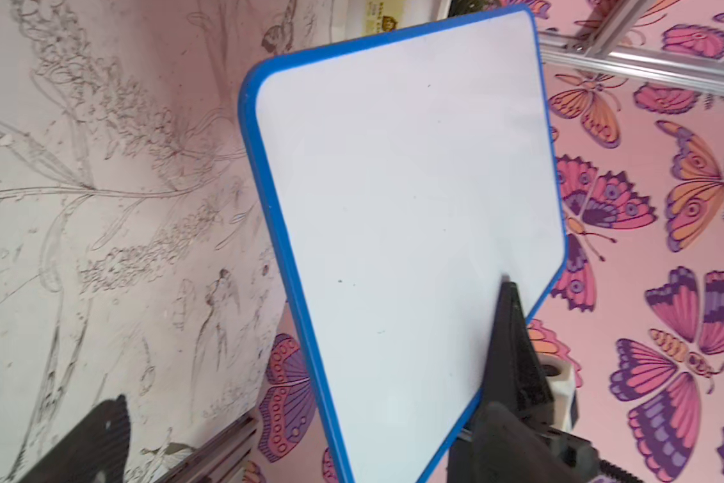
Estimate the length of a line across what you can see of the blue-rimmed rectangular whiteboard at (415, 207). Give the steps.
True span ~ 21.3 cm
Edge pixels: (379, 35), (462, 424)
Apparent span = sqrt((462 - 379)**2 + (424 - 35)**2) = 398 px
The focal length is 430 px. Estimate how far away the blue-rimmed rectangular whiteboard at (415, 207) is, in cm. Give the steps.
Distance from the camera = focal length * true span / apparent span = 430 * 21.3 / 398 = 23.0 cm
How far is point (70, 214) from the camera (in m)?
0.216
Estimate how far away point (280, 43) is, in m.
0.423
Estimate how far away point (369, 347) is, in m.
0.198
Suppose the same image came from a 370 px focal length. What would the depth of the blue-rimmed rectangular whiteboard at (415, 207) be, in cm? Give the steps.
Distance from the camera = focal length * true span / apparent span = 370 * 21.3 / 398 = 19.8 cm
